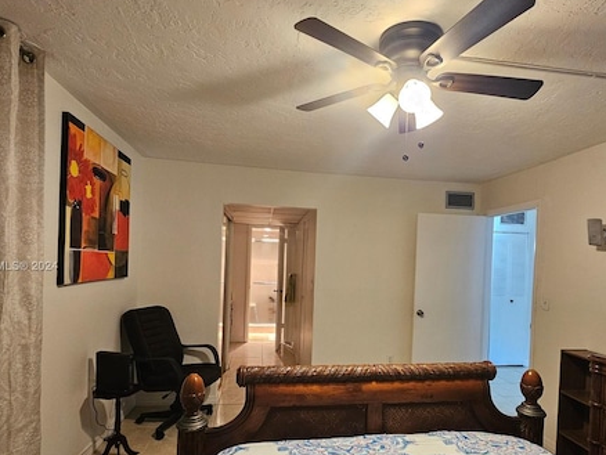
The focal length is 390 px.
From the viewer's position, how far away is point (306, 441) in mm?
1498

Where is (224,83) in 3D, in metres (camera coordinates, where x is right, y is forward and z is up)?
(-0.40, 2.18, 0.75)

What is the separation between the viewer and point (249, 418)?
63.3 inches

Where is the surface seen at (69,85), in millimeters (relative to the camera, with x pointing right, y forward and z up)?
(-1285, 2332, 774)

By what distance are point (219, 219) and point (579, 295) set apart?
3.21m

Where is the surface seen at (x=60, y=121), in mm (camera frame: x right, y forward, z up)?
(-1350, 2333, 579)

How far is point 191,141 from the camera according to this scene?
3.28 m

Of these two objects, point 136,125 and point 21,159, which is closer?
point 21,159

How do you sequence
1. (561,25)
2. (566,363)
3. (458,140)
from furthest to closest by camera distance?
(458,140), (566,363), (561,25)

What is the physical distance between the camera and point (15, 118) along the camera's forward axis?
173cm

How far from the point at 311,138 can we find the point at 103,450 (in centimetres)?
278

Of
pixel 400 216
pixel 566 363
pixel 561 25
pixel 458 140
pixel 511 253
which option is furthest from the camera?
pixel 511 253

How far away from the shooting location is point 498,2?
106cm

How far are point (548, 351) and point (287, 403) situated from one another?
2.65 metres

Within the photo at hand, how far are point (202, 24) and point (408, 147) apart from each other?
1.98 meters

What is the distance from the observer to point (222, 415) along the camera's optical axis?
3.44 meters

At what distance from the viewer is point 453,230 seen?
407cm

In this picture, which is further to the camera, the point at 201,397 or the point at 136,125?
the point at 136,125

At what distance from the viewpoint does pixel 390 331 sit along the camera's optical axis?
4.12m

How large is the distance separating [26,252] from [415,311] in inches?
132

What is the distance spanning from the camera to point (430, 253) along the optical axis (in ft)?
13.2

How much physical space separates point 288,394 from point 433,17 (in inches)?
63.4

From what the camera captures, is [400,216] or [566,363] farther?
[400,216]
